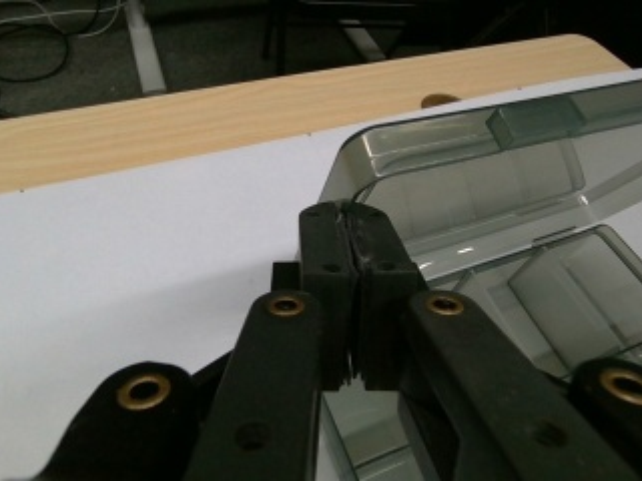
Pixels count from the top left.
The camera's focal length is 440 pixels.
The distance between the lens and pixel (456, 325) is 0.07 meters.
Taking depth into account, pixel (456, 325) and pixel (259, 401) are 0.03 meters apart.
Pixel (386, 171) and pixel (576, 297) differ in depth, and the closer of them is pixel (386, 171).
Pixel (5, 39) appears at a camera distance of 1.35 meters.
